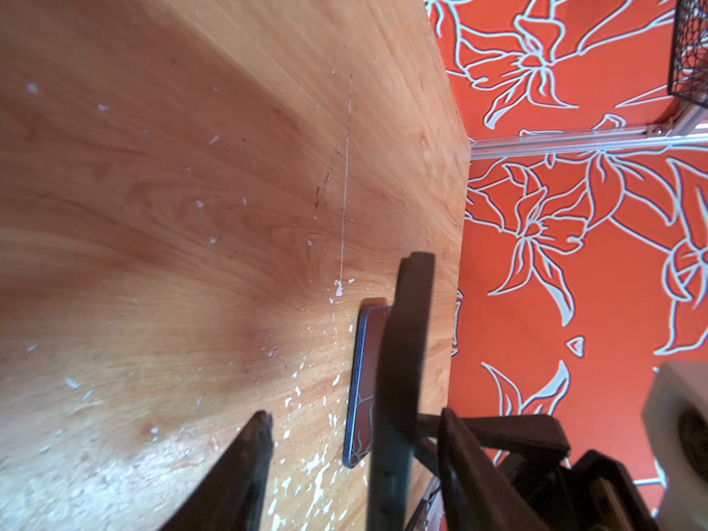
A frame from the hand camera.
The distance from the camera to pixel column 167, row 140 comes out to 13 centimeters.
Pixel column 202, row 316 lies at roughly 15 centimeters from the camera.
Measured from the camera, pixel column 613, row 313 is 65 centimeters away.
The photo places pixel column 27, row 448 at a depth of 10 centimeters.
Straight-line distance, pixel column 613, row 313 to pixel column 214, row 50: 83 centimeters.
